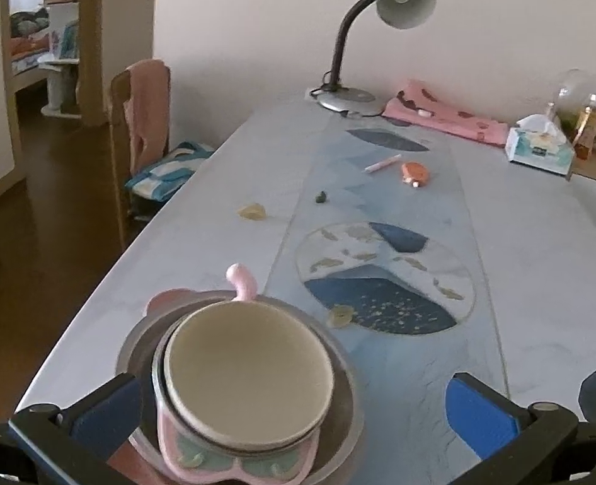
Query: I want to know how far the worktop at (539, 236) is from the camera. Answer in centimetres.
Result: Roughly 77.7 centimetres.
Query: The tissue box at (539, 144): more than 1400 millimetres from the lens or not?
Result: No.
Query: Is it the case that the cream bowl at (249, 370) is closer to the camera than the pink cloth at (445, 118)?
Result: Yes.
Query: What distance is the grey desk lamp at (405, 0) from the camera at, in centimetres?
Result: Roughly 98.6 centimetres.
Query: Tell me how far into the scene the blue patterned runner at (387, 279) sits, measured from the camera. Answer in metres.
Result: Roughly 0.616 metres.
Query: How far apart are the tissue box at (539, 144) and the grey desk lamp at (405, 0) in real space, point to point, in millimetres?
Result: Roughly 473 millimetres.
